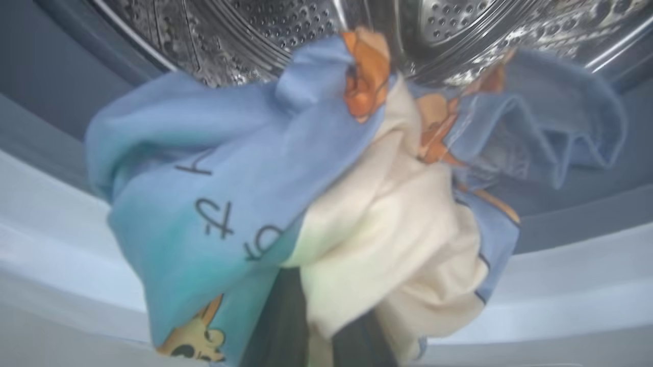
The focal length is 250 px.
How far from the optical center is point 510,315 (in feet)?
0.429

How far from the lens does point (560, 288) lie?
0.121 meters
